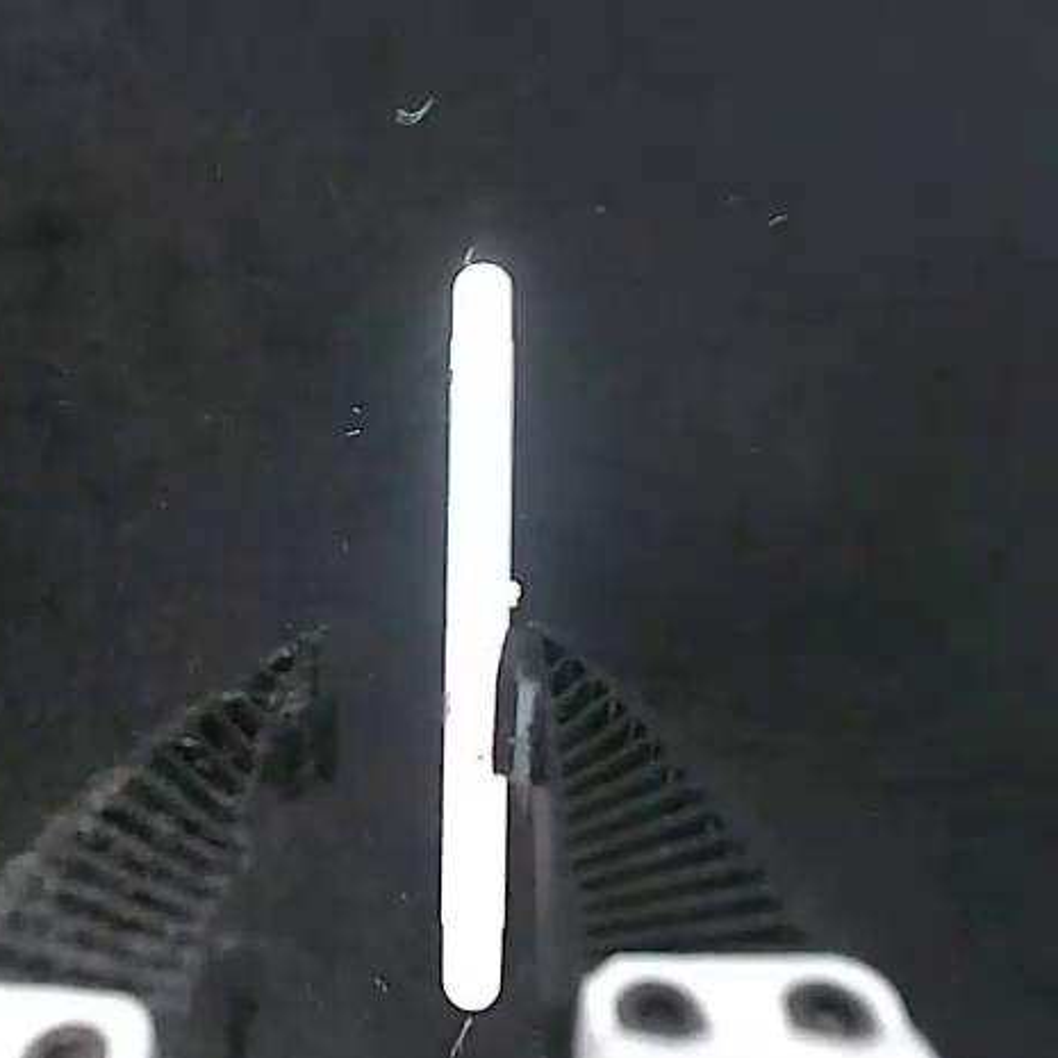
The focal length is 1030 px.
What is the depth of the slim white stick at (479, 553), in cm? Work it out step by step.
Actual size ≈ 14.9 cm
Opposite edges: (471, 1011), (485, 265)
Size in pixels = √((485 − 471)² + (1011 − 265)²) = 746 px
Distance from the camera = focal length × actual size ÷ size in pixels = 1030 × 14.9 ÷ 746 = 20.6 cm
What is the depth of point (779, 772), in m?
0.216
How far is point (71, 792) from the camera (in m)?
0.196
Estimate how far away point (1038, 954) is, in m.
0.223
